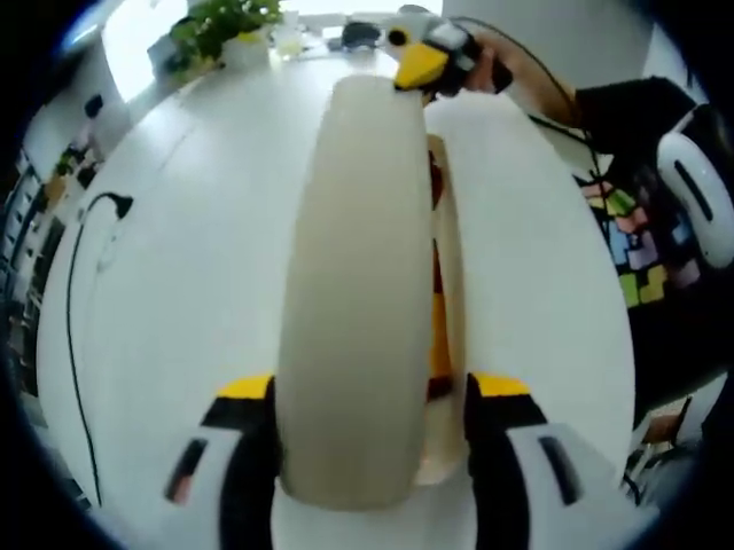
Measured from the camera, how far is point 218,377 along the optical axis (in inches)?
4.55

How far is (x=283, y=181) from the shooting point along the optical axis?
186 mm

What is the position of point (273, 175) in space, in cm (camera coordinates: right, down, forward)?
(-9.0, -8.6, 19.1)

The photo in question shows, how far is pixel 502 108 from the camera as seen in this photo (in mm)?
279

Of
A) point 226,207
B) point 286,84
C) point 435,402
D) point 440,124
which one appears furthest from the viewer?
point 286,84

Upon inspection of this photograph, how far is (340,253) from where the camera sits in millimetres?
88

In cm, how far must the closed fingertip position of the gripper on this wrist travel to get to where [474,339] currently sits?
6.2

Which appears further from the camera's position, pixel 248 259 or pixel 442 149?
pixel 442 149

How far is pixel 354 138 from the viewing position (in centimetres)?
10.4

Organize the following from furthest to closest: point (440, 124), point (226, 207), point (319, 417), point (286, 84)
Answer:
point (286, 84) > point (440, 124) > point (226, 207) > point (319, 417)

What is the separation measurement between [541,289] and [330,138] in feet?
0.547

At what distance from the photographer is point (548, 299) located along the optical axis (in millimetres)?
138

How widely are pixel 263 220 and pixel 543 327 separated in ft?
0.709

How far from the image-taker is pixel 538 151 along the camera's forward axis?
0.223 meters

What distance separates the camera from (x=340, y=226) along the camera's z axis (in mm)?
91

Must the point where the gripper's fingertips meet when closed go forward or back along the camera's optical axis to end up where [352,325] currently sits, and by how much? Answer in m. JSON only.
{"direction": "back", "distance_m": 0.045}

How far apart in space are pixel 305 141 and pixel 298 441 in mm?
249

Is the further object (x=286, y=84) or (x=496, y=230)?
(x=286, y=84)

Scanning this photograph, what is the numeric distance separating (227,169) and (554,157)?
15.53 inches

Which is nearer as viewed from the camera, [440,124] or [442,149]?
[442,149]

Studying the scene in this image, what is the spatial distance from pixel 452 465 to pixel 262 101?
0.483 metres

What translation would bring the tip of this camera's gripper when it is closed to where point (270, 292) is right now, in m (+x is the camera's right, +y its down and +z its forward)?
(-0.063, -0.037, 0.017)

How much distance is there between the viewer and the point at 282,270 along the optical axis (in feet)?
0.486

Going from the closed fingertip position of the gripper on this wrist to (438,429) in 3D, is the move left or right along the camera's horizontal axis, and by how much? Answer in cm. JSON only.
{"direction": "right", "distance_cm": 3.7}

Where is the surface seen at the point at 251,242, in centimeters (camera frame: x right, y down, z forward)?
(-8.9, -2.2, 15.8)

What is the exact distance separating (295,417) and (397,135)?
131mm

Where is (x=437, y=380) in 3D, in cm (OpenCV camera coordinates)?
(3.3, 5.7, 11.4)
